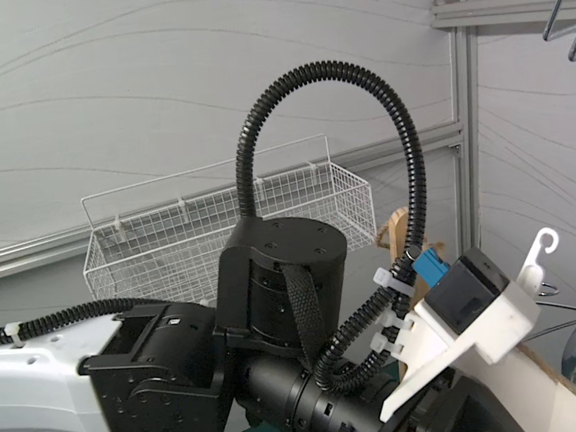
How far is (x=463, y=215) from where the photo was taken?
2.810 feet

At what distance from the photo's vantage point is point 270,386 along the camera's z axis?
0.28 metres

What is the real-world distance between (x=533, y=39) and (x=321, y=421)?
1.997ft

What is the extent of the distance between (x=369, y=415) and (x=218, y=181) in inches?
19.76

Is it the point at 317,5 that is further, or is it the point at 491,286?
the point at 317,5

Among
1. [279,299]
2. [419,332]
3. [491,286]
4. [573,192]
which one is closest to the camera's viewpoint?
[491,286]

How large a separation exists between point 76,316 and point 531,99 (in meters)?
0.65

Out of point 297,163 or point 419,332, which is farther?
point 297,163

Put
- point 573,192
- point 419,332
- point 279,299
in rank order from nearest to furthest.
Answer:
point 419,332 < point 279,299 < point 573,192

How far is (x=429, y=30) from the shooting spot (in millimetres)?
760

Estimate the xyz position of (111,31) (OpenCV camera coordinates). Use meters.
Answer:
(-0.214, -0.209, 0.625)

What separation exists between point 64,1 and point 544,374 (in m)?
0.63

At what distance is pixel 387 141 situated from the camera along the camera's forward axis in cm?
76.8

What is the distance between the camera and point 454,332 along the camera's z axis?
237 mm

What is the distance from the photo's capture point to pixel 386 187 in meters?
0.80

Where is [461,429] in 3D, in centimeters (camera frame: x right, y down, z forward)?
(9.6, 11.0, 23.8)

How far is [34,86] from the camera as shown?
61.2 centimetres

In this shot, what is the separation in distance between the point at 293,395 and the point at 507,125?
2.043ft

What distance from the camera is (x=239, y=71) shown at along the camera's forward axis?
0.69 metres

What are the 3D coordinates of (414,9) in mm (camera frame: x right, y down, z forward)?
(202, -296, 745)

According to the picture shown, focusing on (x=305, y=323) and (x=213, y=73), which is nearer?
(x=305, y=323)

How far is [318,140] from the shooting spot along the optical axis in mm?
744

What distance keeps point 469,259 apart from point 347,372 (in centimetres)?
9.4
